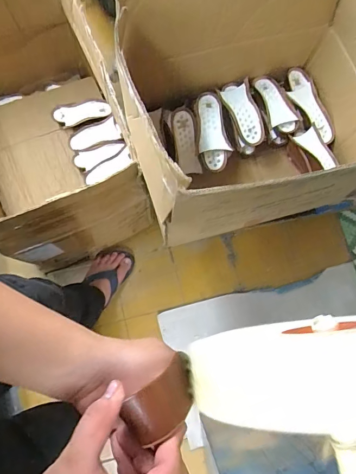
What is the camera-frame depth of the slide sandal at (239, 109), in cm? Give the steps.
Opposite edges: (231, 83), (256, 146)
Real span across the line of sight ~ 17.1 cm
Apparent span = sqrt((256 - 231)**2 + (146 - 83)**2) = 68 px
Focal length ~ 370 px
Distance = focal length * real span / apparent span = 370 * 17.1 / 68 = 93.0 cm
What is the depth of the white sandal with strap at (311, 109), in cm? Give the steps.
Opposite edges: (287, 74), (334, 134)
Real span across the line of sight ~ 19.9 cm
Apparent span = sqrt((334 - 287)**2 + (134 - 74)**2) = 76 px
Distance = focal length * real span / apparent span = 370 * 19.9 / 76 = 96.9 cm
